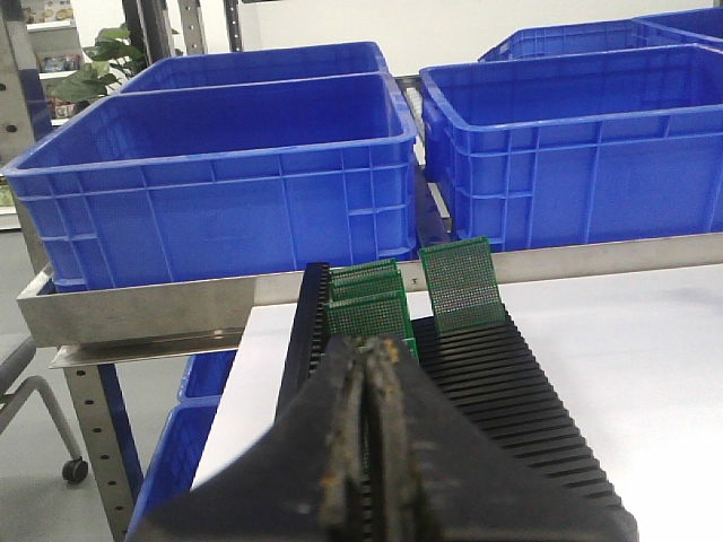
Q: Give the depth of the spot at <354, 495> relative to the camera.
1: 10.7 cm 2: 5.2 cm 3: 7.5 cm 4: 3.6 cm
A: 3
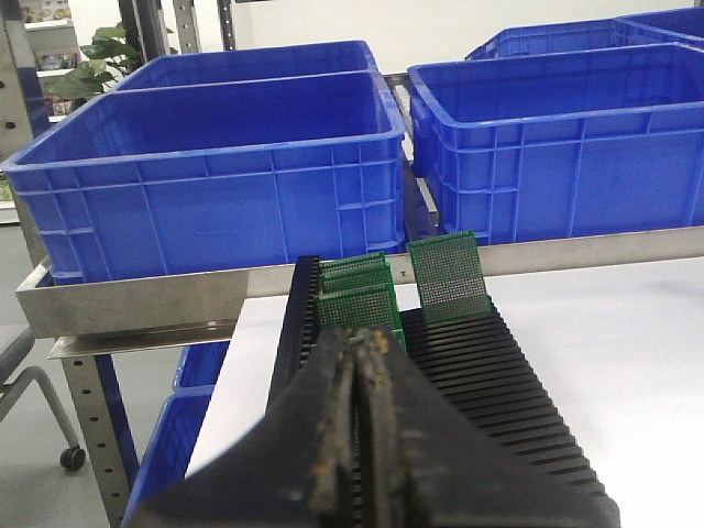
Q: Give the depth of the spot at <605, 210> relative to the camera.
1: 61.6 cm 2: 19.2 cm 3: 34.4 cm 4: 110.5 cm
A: 1
